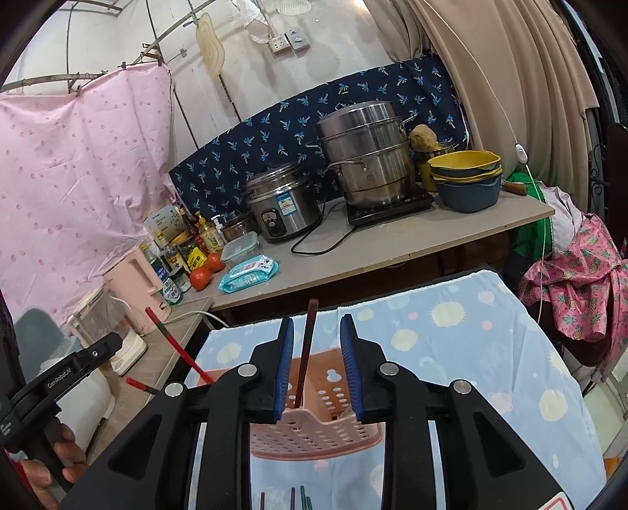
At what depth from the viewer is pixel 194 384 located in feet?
1.381

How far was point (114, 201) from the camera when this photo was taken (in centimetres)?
74.5

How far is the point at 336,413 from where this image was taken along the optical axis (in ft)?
0.948

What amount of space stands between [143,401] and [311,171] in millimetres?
1050

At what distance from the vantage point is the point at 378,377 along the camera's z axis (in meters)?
0.075

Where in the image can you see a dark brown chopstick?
(306, 349)

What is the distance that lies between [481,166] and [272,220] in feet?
2.261

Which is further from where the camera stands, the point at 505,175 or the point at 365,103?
the point at 505,175

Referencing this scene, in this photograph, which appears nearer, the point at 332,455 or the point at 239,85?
the point at 332,455

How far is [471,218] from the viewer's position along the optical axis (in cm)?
56.2

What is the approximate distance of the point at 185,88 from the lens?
3.013ft

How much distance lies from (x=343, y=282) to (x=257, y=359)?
567 mm

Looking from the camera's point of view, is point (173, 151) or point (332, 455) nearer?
point (332, 455)

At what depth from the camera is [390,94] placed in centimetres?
82.0

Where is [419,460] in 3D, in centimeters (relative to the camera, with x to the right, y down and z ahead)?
(2.5, 4.7, 4.0)

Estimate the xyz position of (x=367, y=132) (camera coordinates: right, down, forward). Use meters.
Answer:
(0.147, -0.372, 0.605)

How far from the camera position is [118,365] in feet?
1.501

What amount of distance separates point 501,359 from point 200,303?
2.424 feet
